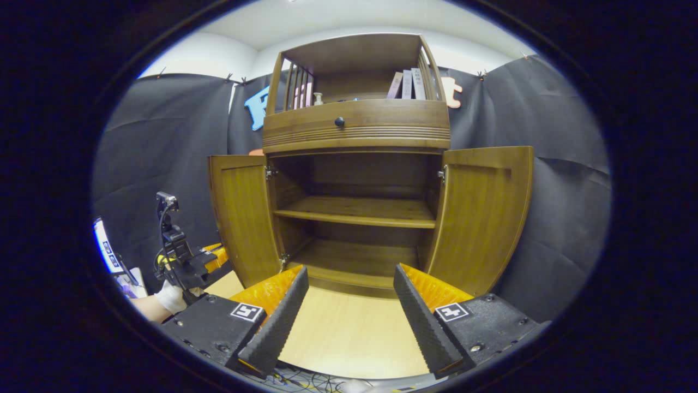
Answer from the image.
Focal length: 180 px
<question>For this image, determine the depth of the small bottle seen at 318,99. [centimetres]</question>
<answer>75 cm</answer>
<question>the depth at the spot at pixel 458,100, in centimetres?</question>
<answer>79 cm</answer>
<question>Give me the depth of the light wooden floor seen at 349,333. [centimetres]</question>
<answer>42 cm</answer>
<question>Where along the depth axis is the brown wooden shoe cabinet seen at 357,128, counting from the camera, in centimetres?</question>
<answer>43 cm</answer>
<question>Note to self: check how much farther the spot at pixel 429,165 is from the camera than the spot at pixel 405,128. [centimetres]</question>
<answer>27 cm</answer>
